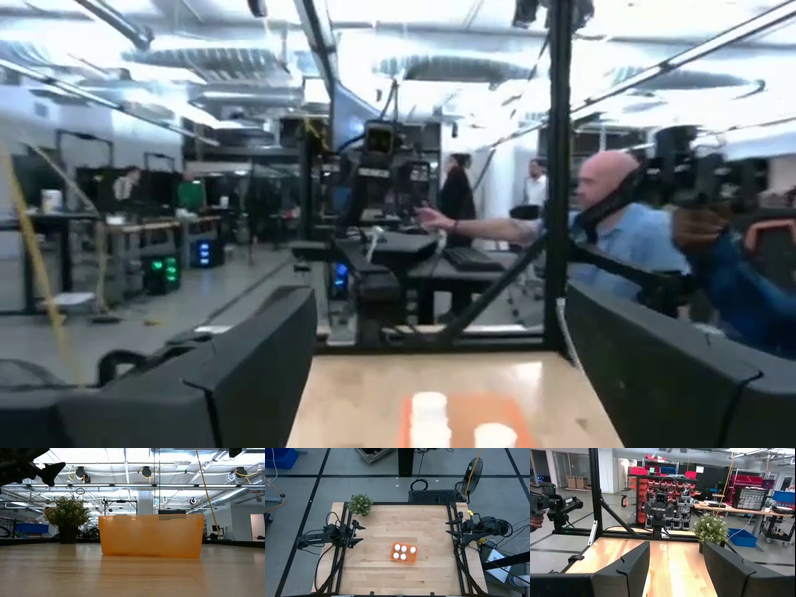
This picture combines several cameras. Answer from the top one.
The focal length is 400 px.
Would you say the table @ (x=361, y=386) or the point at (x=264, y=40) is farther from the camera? the point at (x=264, y=40)
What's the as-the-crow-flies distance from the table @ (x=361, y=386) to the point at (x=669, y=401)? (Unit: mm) 604 mm
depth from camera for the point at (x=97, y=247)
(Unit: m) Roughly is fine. 3.98 m
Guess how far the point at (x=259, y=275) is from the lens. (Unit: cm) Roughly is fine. 497 cm
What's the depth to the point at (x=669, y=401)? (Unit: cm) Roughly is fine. 7 cm
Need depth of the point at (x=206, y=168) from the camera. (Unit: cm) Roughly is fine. 531 cm
